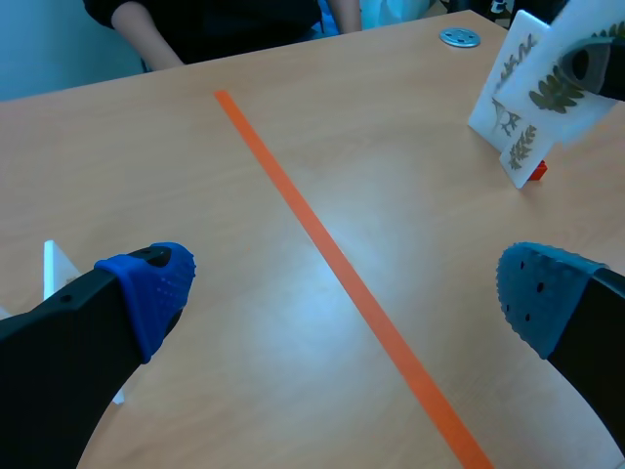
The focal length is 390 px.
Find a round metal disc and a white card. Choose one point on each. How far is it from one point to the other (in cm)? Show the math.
Round metal disc: pixel (454, 36), depth ≈ 68.2 cm
White card: pixel (537, 92), depth ≈ 38.4 cm
Offset in the image plane ≈ 21.9 cm
Depth offset = 68.2 − 38.4 = 29.8 cm
Total distance = √(offset in the image plane² + depth offset²) = √(21.9² + 29.8²) = 37.0 cm
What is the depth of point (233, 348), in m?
0.321
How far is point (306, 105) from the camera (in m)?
0.538
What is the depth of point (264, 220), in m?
0.406
